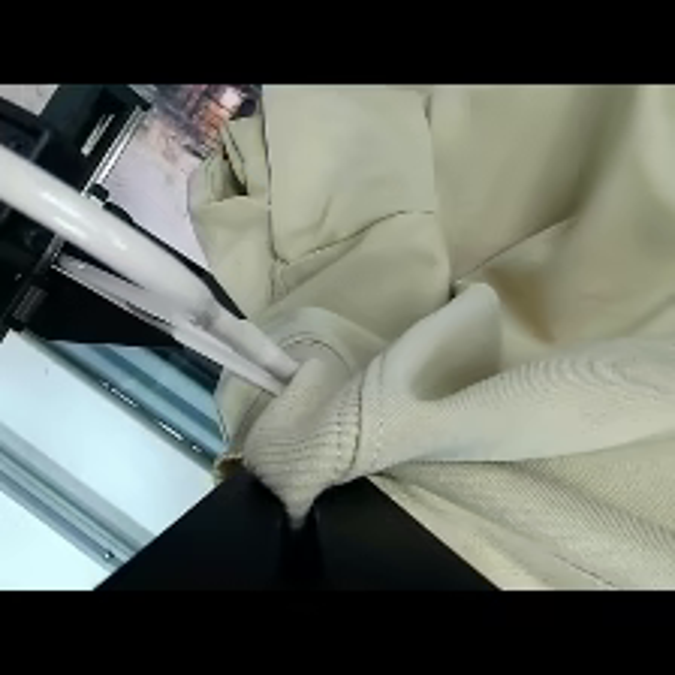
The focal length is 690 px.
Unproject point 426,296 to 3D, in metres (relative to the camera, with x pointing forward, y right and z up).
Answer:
(0.386, 0.074, 0.045)

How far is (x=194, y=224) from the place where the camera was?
41.1 centimetres

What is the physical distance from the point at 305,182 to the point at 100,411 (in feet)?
0.708

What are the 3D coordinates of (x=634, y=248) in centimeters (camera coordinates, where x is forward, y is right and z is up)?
(35.7, 17.6, 6.6)

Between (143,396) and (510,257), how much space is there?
255 millimetres

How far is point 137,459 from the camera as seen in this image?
0.482m

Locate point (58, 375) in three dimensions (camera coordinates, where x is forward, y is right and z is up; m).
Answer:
(0.491, -0.167, 0.001)

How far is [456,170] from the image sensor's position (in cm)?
40.0

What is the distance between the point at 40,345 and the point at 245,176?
0.645 feet

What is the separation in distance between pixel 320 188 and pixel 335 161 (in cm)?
1.8

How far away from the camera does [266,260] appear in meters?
0.408

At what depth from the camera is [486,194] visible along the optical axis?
15.67 inches

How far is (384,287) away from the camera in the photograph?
15.22 inches

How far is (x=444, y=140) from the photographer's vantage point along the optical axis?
0.400 metres

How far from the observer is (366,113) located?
0.400 m

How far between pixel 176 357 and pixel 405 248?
0.170 metres

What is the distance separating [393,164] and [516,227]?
0.080m

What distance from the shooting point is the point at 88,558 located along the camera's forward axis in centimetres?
49.9
